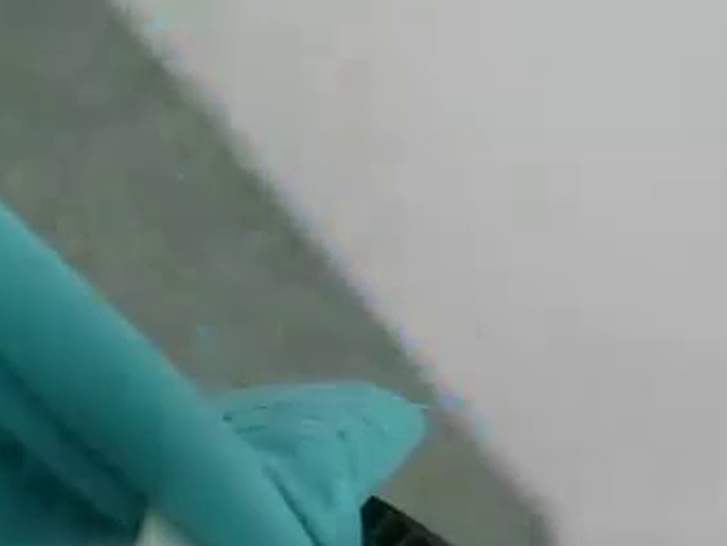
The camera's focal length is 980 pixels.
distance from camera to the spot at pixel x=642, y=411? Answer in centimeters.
61
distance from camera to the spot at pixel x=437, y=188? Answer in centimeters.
54
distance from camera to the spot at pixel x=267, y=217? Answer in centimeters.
58
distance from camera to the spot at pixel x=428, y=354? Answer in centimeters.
63
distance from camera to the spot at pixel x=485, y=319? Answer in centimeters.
60
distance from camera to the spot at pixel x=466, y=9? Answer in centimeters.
47
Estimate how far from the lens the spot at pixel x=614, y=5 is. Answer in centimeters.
44
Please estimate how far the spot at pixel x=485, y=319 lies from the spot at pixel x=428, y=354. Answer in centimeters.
5
